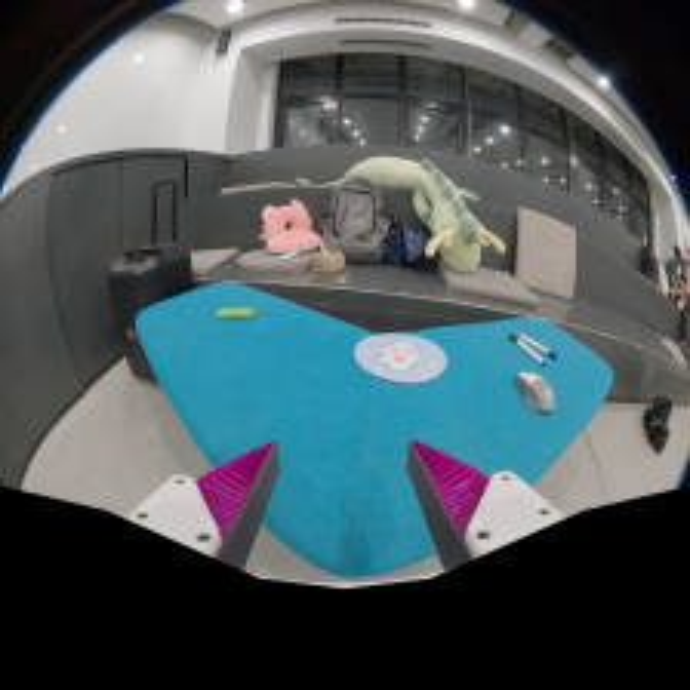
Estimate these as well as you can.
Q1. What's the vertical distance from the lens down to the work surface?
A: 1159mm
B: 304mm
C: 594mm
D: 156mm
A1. B

